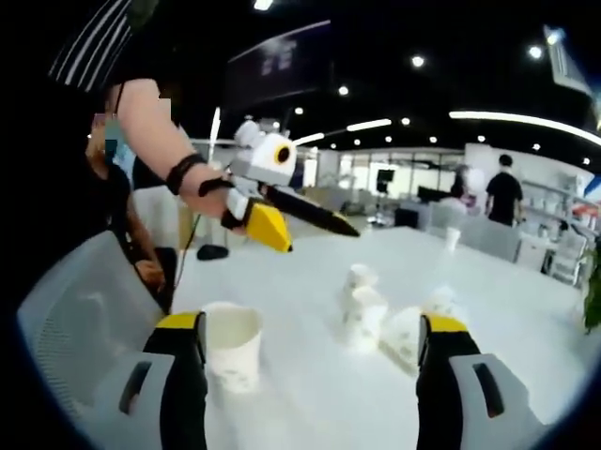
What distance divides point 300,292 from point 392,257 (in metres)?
0.385

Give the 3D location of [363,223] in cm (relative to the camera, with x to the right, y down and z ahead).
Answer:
(131.4, -11.7, 480.7)

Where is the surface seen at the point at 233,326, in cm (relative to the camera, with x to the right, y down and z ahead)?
(-8.2, 10.4, 18.1)

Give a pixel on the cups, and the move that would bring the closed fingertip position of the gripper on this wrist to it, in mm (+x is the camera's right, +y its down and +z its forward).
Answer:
(364, 309), offset (58, 49, 105)

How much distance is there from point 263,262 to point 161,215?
2.853ft

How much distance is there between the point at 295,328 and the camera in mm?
288

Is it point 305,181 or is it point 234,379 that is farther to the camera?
point 305,181

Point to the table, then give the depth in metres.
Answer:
(310, 272), 0.497 metres

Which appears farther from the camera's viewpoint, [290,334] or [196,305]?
[196,305]

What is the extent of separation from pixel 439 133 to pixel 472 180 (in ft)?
7.786

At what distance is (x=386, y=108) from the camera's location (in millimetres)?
3354

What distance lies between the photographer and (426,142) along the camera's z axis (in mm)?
4535

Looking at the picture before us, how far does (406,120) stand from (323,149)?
8.766ft

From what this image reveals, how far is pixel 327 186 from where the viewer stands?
18.160 feet

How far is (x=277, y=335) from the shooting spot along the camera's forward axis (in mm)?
268

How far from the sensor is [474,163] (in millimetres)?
3347

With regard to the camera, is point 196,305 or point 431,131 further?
point 431,131

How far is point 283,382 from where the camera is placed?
184 mm

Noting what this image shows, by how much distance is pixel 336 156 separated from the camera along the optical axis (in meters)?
5.453
